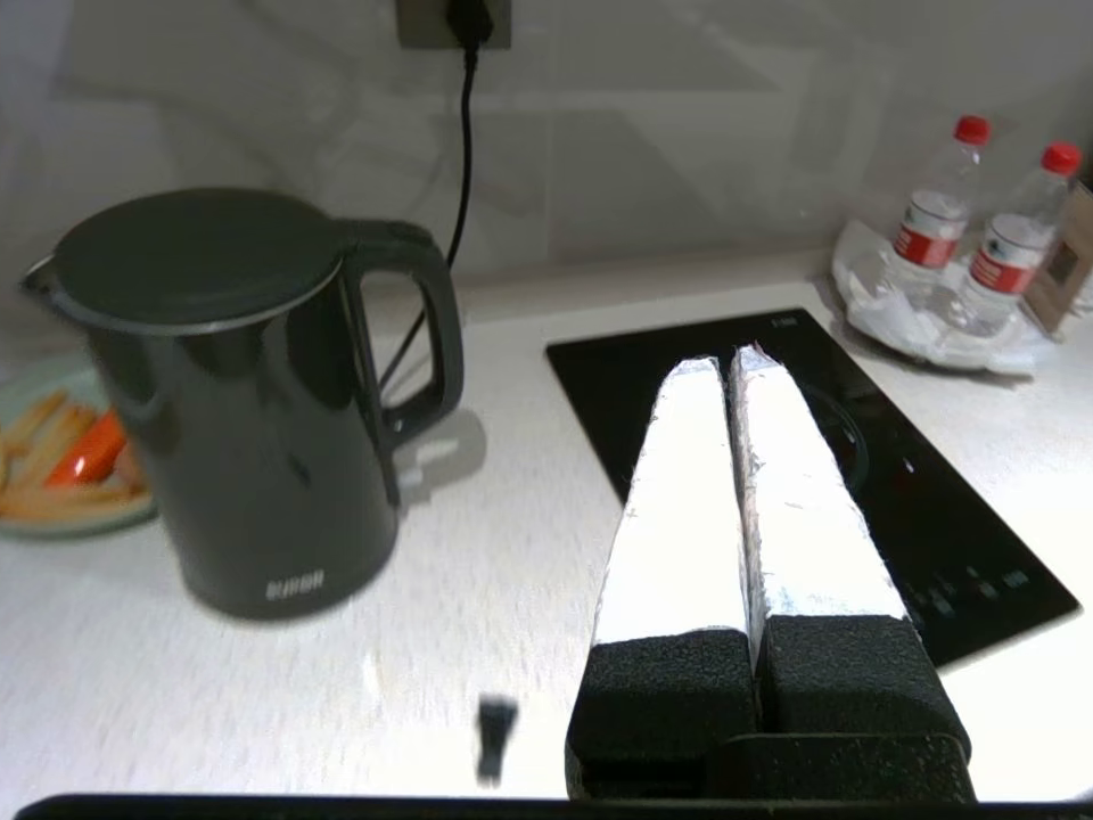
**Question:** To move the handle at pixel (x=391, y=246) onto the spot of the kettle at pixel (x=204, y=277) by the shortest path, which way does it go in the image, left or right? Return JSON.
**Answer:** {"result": "left"}

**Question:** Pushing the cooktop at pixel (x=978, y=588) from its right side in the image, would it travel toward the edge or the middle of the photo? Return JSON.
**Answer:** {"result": "the middle"}

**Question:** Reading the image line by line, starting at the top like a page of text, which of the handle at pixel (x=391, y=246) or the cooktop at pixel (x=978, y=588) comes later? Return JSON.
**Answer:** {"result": "the cooktop"}

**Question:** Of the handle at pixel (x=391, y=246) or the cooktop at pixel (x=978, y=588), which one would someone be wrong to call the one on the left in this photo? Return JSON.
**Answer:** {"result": "the cooktop"}

